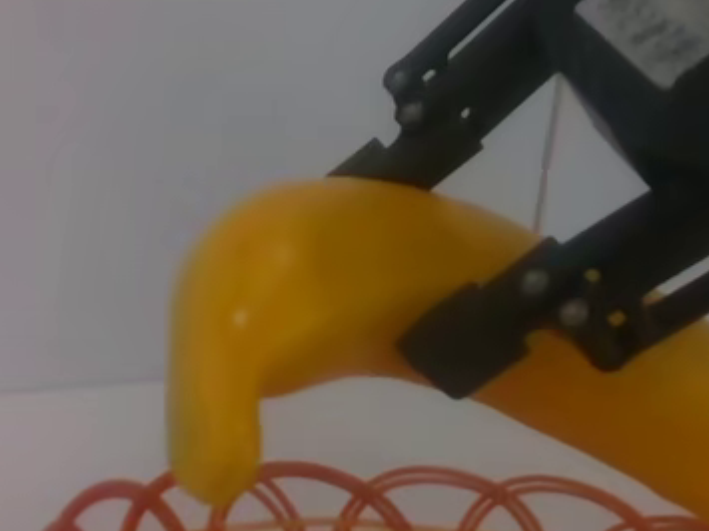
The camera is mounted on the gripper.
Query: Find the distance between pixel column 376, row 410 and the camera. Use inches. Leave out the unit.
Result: 20
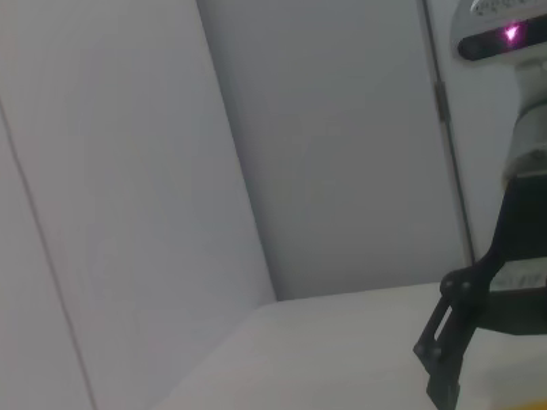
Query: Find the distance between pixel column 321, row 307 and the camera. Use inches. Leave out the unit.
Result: 37
